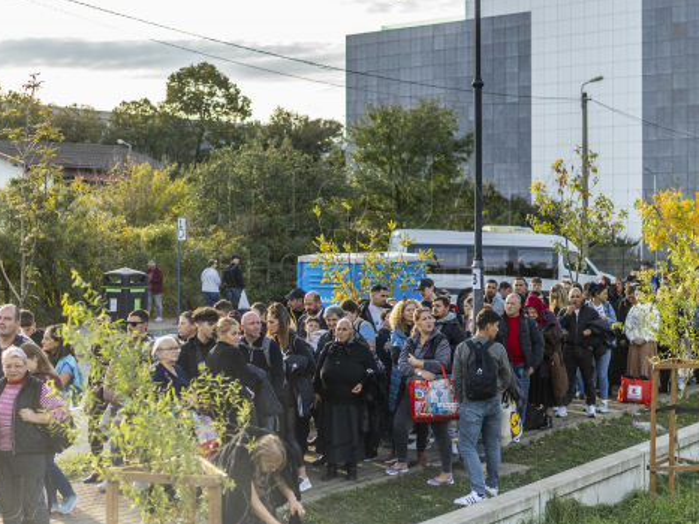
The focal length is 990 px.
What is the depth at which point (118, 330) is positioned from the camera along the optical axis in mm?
4977

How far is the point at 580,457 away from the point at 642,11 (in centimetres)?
6621

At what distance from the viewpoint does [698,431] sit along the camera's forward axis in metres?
11.1

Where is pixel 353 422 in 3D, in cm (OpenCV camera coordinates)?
(5, 157, 974)

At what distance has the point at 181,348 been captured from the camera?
9.34 metres

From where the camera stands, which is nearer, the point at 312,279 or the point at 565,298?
the point at 565,298

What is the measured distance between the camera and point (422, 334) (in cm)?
980

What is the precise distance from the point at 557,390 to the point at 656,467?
8.89 ft

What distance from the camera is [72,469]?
5255 millimetres

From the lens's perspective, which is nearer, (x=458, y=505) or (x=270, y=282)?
(x=458, y=505)

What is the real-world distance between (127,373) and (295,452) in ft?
6.57

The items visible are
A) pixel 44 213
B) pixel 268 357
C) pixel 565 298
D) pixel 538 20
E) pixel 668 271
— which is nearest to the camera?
pixel 268 357

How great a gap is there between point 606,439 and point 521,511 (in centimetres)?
382

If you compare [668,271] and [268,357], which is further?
[668,271]

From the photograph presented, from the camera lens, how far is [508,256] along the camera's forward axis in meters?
29.1

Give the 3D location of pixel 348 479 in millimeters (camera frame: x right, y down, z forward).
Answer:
(-10, 2133, 9802)

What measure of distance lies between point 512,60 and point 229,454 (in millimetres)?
76037

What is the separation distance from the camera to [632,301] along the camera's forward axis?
15352 mm

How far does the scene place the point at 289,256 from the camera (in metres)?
33.8

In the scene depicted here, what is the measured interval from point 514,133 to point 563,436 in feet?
224

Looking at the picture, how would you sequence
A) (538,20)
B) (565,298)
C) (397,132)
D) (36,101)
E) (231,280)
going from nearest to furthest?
(565,298)
(36,101)
(231,280)
(397,132)
(538,20)

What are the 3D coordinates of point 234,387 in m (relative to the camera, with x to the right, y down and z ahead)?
(-0.67, 0.72, 5.80)

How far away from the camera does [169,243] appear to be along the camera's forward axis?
3115 centimetres
